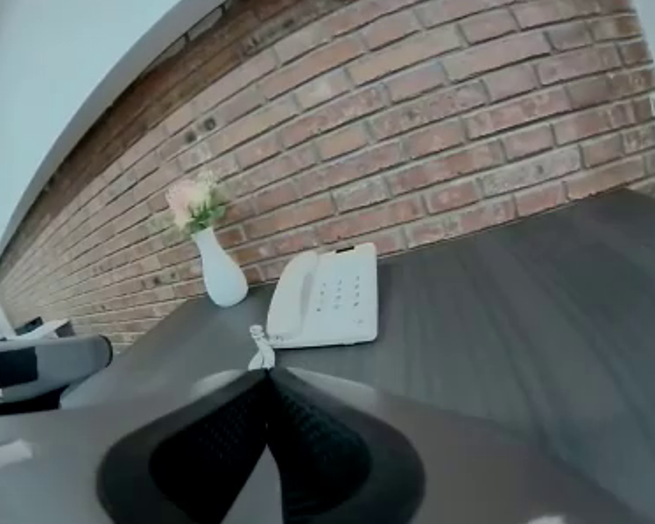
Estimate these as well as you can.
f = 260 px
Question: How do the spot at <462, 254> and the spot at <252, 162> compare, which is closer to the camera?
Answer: The spot at <462, 254>.

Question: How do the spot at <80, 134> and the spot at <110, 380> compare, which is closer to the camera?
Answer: The spot at <110, 380>.

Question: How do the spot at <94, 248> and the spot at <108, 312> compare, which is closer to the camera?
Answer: The spot at <94, 248>.

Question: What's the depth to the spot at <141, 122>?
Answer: I'd say 57.7cm.

